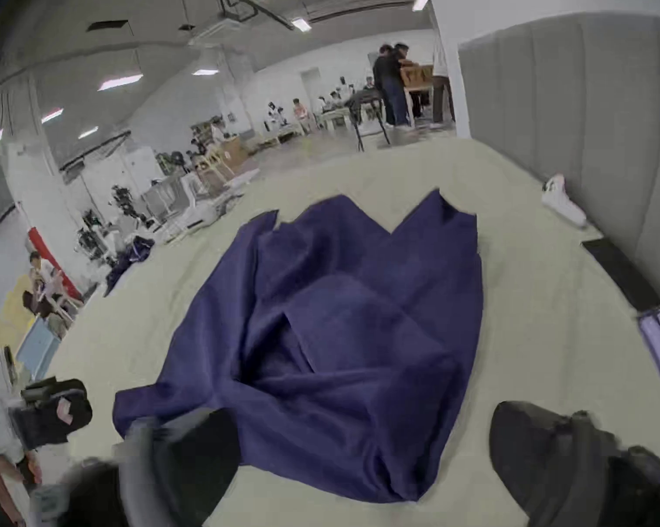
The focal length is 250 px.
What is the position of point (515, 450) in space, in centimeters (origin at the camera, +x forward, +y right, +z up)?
(4.9, 6.0, -6.1)

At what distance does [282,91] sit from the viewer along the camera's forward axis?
18.649ft

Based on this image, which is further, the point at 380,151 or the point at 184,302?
the point at 380,151

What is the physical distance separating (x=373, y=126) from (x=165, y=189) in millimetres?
4422

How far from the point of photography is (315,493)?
5.90 inches

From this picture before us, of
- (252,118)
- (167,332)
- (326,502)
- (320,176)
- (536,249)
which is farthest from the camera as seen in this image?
(252,118)

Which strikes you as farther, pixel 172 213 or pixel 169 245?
pixel 172 213

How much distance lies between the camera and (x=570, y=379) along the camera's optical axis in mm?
136

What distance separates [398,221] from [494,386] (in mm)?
319

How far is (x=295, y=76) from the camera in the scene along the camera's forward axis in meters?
5.41

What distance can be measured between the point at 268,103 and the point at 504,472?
7.64 m

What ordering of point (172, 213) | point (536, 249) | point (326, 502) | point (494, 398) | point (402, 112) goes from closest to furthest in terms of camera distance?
1. point (326, 502)
2. point (494, 398)
3. point (536, 249)
4. point (402, 112)
5. point (172, 213)

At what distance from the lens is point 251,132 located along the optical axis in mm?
6482

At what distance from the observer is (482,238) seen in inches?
12.84

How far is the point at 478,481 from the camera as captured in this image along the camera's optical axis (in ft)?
0.37

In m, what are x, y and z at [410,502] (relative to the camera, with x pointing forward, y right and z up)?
(0.121, 0.055, -0.182)

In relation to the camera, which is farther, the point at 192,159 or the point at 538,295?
the point at 192,159

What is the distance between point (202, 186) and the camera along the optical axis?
4.10 metres

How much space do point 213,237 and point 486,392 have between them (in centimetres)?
72.7

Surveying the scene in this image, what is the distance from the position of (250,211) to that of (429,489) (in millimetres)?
780

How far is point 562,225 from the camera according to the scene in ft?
0.94

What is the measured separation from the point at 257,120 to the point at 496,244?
7.59 metres

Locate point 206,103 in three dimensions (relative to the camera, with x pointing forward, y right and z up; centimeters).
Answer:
(567.2, -360.7, 460.0)
